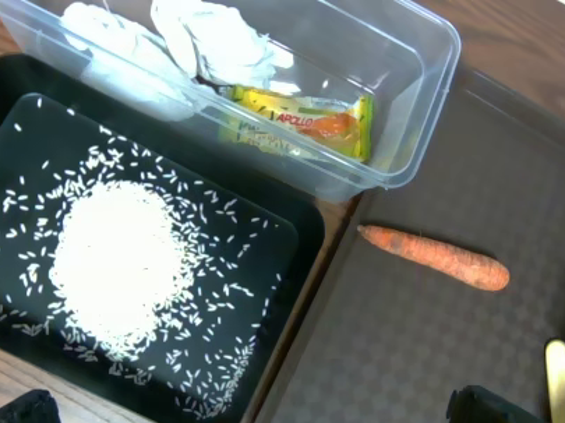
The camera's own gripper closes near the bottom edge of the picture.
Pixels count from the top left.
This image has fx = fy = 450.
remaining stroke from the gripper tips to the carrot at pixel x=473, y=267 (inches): 10.5
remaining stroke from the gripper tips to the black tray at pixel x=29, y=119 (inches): 11.4
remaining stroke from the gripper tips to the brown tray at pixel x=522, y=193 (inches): 12.9
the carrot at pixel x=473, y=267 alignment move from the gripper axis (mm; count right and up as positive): [187, -107]
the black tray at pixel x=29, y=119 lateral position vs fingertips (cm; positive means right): -17.3
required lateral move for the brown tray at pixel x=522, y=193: right
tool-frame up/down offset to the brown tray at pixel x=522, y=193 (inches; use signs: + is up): -2.5
